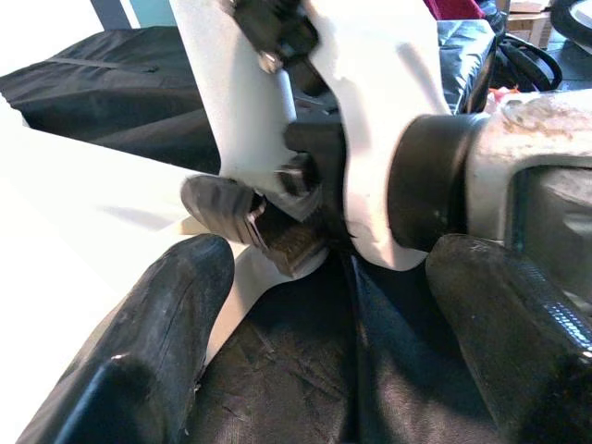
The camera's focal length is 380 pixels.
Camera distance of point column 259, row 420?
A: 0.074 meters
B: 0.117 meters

B

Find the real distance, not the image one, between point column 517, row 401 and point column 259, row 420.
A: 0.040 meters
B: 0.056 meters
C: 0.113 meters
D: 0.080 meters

D

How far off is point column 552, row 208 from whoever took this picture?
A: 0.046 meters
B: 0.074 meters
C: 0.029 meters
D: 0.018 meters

B

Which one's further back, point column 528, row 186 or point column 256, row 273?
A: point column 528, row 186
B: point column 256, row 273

B

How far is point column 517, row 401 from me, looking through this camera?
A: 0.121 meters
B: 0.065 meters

B

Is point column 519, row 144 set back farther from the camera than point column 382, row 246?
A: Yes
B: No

B

